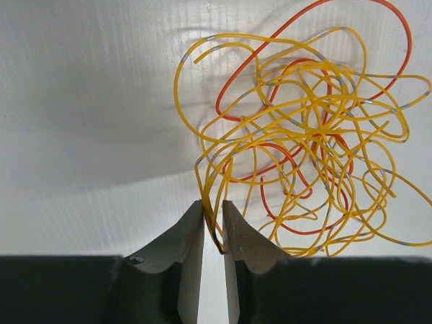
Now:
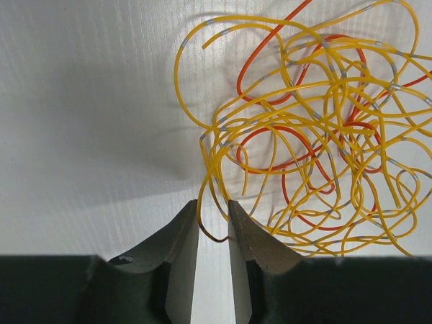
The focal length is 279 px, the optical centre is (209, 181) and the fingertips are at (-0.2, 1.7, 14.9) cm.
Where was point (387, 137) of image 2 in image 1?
[354, 145]
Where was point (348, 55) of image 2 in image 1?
[314, 76]
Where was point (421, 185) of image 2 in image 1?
[386, 181]
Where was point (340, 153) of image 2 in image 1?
[313, 162]
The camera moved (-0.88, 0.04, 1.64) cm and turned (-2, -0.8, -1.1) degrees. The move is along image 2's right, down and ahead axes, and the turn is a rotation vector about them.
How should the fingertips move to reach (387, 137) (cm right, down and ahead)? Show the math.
Match in image 1: (354, 145)
Lens distortion: too large to triangulate
Estimated depth ≈ 16.9 cm
Right of the camera ≈ 11.2 cm
Down from the camera ≈ -2.7 cm
From the fingertips = (right, down, depth) - fingertips = (11.2, -2.7, 16.9) - (-0.2, 1.7, 14.9) = (11.4, -4.4, 2.0) cm
Between the fingers? no
